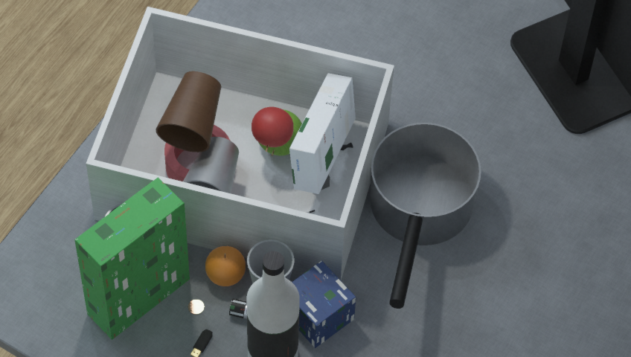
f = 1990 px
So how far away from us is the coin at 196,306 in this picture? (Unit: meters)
3.04 m

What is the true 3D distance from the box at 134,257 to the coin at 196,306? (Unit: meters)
0.21 m

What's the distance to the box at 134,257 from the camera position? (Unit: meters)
2.87 m

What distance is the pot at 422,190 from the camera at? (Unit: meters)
3.15 m

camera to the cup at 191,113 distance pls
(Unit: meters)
3.01 m

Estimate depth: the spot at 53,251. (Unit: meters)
3.09 m

